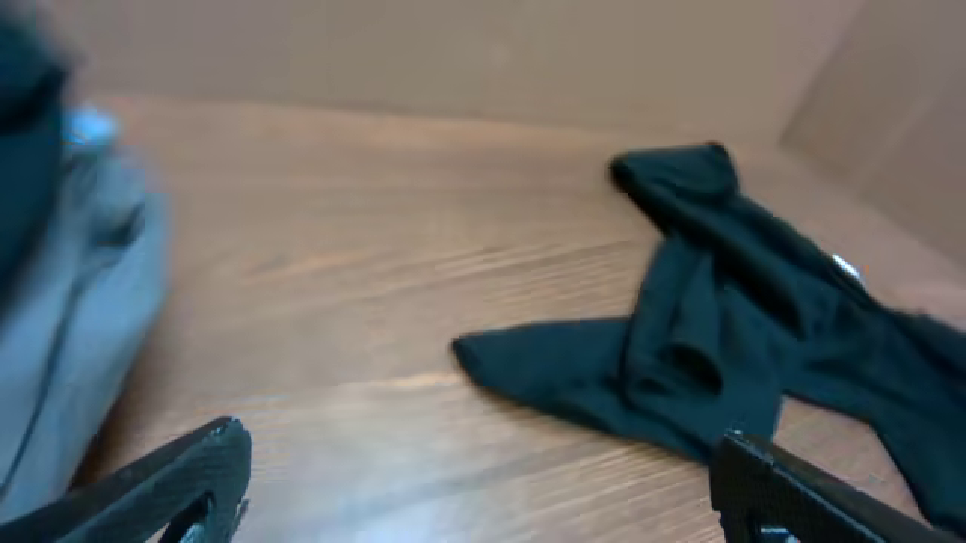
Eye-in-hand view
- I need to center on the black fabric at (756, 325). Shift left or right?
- Right, judging by the image.
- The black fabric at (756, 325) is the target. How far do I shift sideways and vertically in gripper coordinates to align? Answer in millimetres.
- It's 250 mm to the right and 168 mm down.
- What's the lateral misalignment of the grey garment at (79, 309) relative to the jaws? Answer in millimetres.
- It comes to 146 mm to the left.
